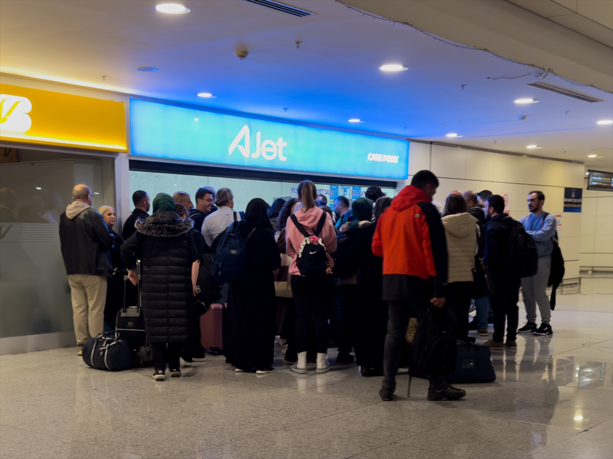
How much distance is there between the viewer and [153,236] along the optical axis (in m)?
5.29

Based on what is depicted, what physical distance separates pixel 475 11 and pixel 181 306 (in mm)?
3841

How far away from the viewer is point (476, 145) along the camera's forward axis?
13.5 meters

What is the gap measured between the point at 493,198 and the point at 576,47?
1.97m

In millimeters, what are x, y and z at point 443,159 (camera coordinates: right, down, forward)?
(3029, -1557, 13094)

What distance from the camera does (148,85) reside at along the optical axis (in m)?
7.42

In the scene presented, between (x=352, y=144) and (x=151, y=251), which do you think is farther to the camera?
(x=352, y=144)

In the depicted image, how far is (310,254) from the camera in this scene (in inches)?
213

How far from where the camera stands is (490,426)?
13.6 ft

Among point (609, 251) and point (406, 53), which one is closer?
point (406, 53)

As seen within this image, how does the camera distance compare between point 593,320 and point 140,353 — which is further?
point 593,320

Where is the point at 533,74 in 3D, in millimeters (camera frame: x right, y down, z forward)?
(2502, -1714, 6508)

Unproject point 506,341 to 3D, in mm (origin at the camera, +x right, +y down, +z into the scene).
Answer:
(2401, 1346, 7090)

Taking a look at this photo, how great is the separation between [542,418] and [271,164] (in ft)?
21.0

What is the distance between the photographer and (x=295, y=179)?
1060cm

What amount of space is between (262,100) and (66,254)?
11.2ft

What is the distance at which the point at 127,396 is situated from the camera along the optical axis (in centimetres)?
501

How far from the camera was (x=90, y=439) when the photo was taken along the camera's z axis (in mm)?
3965

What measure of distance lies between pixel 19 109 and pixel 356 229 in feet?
13.2

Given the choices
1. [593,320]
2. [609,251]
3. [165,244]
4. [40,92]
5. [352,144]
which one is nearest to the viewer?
[165,244]

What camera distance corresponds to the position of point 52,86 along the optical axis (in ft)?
23.5

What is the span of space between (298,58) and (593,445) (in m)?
4.43

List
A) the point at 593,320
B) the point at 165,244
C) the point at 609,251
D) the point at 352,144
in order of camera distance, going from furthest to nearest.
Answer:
1. the point at 609,251
2. the point at 352,144
3. the point at 593,320
4. the point at 165,244
